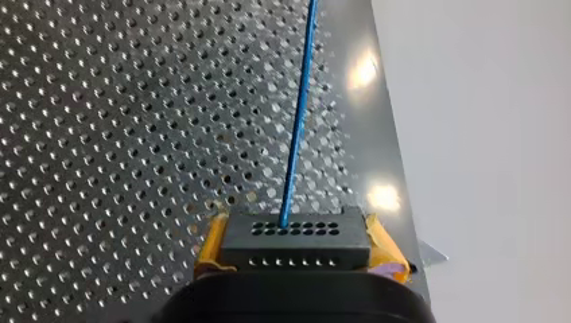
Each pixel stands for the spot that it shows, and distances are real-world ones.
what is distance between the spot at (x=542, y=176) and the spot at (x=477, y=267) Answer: approximately 11.7 cm
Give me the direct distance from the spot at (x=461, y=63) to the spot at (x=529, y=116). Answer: approximately 9.2 cm
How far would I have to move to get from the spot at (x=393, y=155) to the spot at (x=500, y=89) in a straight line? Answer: approximately 13.6 cm
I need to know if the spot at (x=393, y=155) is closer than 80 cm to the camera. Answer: yes
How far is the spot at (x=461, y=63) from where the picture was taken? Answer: approximately 41.6 cm
